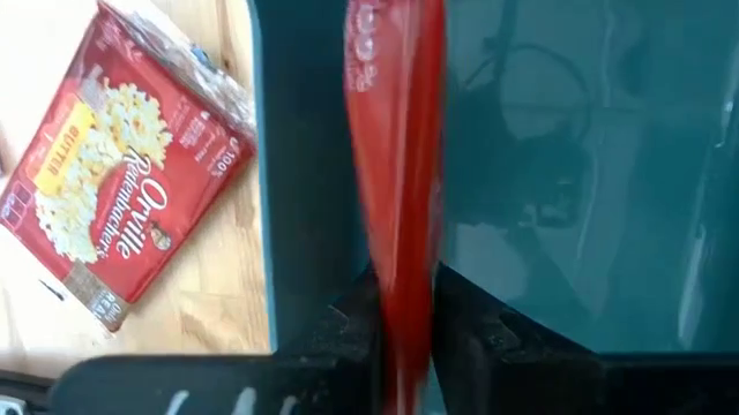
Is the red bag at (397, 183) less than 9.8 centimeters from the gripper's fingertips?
yep
